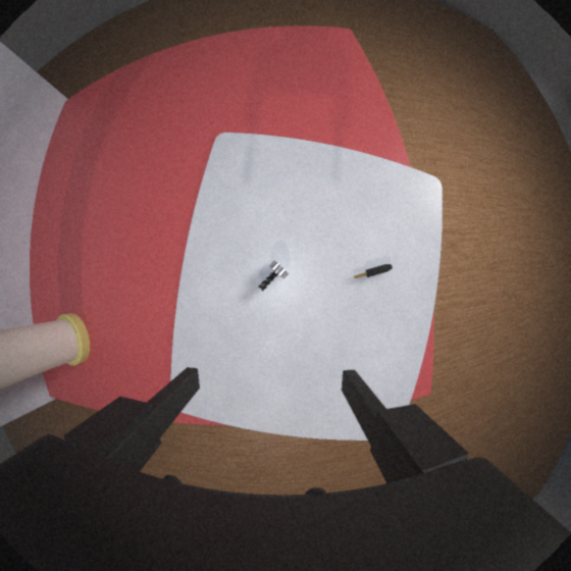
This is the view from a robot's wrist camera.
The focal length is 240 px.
Question: I need to know which of the spot at pixel (65, 430) and the spot at pixel (266, 52) is farther from the camera. Reply in plain English.
Answer: The spot at pixel (65, 430) is the farther one.

Question: Identify the one closer to the camera: the plug near (375, 270) or the spot at pixel (261, 456). Reply in plain English.
Answer: It's the plug near (375, 270).

Question: In this picture, how far from the camera is the bolt near (276, 271)? Reply in plain English.
Answer: 265 mm or so.

Question: Let me know the depth of the spot at pixel (161, 318). Reply in plain English.
Answer: Somewhere near 291 mm.

Question: For this image, determine the depth of the spot at pixel (378, 247). Reply in plain English.
Answer: I'd say 288 mm.

Question: Is the spot at pixel (365, 33) or the spot at pixel (41, 318) the nearer one? Reply in plain English.
Answer: The spot at pixel (41, 318) is the nearer one.

